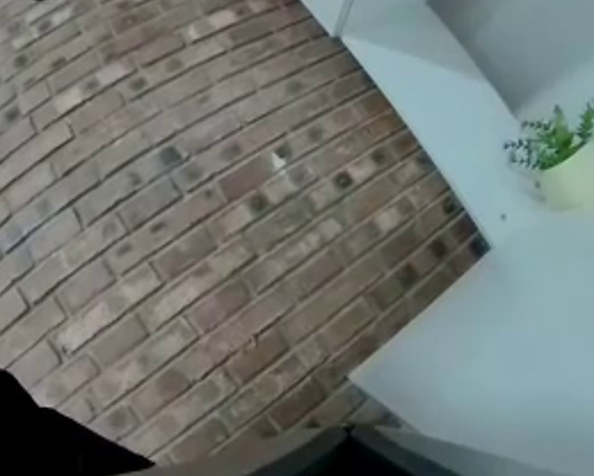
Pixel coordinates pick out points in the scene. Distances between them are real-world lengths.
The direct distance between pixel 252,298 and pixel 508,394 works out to 47 cm.
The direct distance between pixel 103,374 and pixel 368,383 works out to 47 cm.
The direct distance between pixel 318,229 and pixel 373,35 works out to 39 cm.
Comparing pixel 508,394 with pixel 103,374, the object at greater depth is pixel 103,374.
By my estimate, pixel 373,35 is 61 cm from the camera.
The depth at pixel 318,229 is 67 cm.
